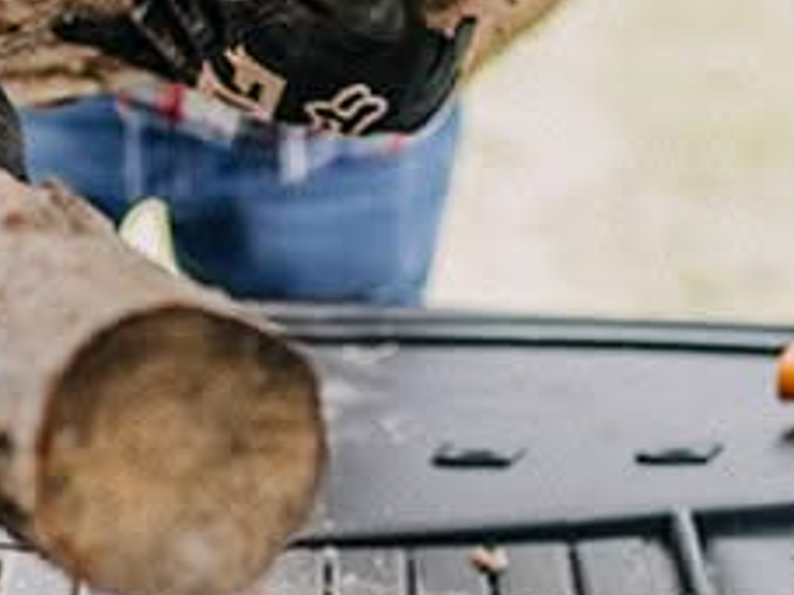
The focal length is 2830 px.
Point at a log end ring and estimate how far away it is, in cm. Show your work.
Pixel: (180, 456)
Endpoints: (89, 582), (267, 330)
Size in pixels = sqrt((267 - 89)**2 + (582 - 330)**2) = 309 px
True size ~ 9.7 cm
Distance = focal length * true size / size in pixels = 2830 * 9.7 / 309 = 88.8 cm
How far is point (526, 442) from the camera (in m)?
1.284
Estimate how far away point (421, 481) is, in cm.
125.4
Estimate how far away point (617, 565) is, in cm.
120.1
